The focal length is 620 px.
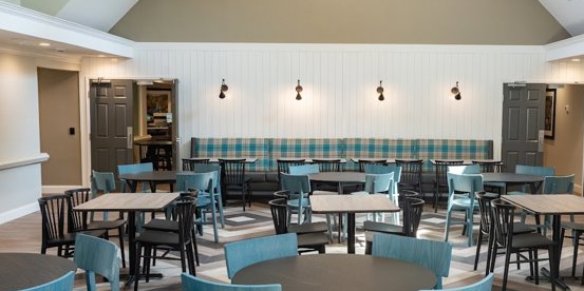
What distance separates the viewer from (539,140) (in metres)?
10.3

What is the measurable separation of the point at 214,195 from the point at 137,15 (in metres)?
4.51

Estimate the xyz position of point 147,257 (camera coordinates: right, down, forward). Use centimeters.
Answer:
(-125, 98, 546)

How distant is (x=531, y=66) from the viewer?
34.3ft

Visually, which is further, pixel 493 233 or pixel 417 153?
pixel 417 153

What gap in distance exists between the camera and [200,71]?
1085 cm

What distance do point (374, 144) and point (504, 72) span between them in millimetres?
2578

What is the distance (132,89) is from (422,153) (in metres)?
5.06

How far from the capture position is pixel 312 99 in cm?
1080

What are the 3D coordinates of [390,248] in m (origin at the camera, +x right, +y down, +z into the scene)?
(0.56, 0.59, 3.49)

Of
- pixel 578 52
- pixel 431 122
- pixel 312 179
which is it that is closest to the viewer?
pixel 312 179

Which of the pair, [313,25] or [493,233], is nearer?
[493,233]

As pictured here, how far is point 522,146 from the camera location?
10.4 meters

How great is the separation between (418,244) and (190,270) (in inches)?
108

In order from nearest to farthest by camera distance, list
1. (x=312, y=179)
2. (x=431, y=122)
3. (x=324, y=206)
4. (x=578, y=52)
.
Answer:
(x=324, y=206)
(x=312, y=179)
(x=578, y=52)
(x=431, y=122)

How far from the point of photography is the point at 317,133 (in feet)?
35.5

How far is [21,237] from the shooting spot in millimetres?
7446

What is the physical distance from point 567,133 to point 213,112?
6.69 m

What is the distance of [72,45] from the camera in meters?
8.70

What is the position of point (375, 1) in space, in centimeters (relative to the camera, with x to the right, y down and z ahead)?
(144, -248, 1060)

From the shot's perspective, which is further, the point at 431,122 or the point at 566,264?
the point at 431,122

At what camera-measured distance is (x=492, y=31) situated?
34.3 ft

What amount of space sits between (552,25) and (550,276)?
6527 millimetres
